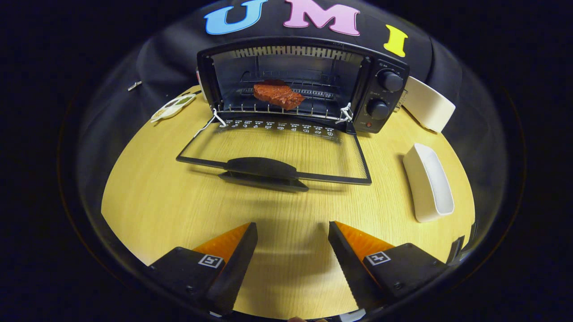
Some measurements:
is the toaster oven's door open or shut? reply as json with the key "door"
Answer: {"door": "open"}
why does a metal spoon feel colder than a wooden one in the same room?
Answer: metal conducts heat away from your hand faster than wood does.
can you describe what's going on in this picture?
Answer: a gripper with two black and orange fingers is facing a black toaster oven on a light wooden table. something reddish-brown sits inside the oven, and there are white containers off to the right. big colourful letters are on the dark backdrop behind it all.
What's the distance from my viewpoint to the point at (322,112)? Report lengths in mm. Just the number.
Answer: 237
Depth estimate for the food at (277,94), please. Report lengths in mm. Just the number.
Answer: 209
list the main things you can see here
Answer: toaster oven, reddish-brown item, white containers, wooden table, gripper fingers, colourful letters
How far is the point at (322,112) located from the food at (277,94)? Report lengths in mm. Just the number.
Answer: 85
